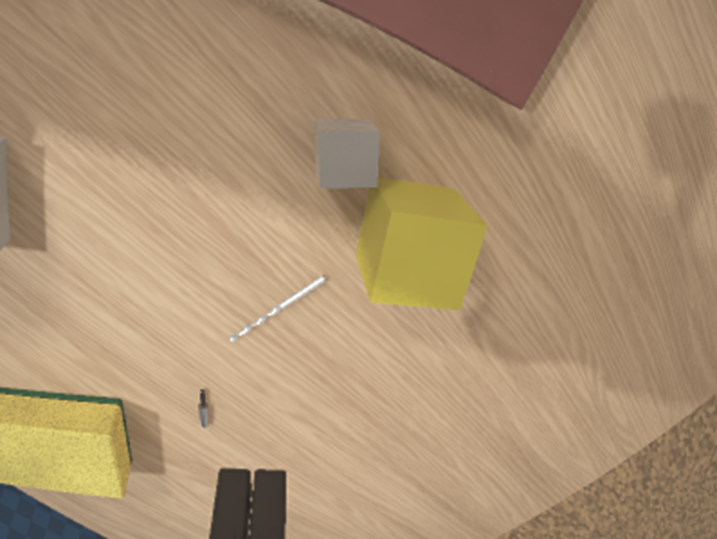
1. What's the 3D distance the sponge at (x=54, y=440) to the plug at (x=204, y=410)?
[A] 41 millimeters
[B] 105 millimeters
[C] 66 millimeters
[B]
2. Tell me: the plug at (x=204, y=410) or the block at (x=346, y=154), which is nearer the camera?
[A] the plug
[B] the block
[B]
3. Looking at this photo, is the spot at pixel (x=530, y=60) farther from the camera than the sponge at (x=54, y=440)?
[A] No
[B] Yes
[A]
